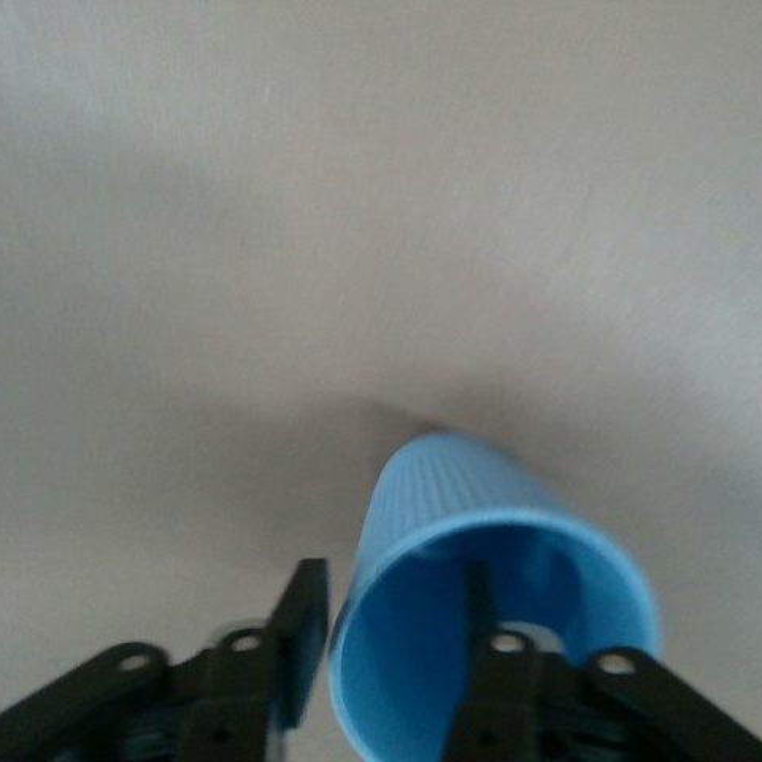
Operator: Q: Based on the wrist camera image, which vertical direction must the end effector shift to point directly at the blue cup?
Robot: The answer is up.
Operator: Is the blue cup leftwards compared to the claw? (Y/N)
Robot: N
